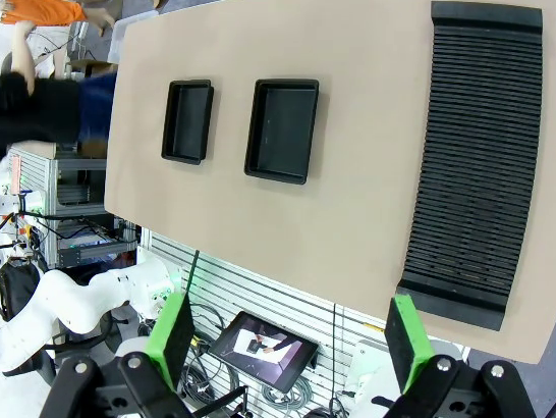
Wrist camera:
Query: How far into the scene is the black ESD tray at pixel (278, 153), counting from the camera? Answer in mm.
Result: 703
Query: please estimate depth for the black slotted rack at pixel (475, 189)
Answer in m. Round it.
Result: 0.49
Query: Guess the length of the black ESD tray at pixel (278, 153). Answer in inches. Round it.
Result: 8
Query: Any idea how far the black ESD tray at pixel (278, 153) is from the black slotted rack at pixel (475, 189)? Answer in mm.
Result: 371
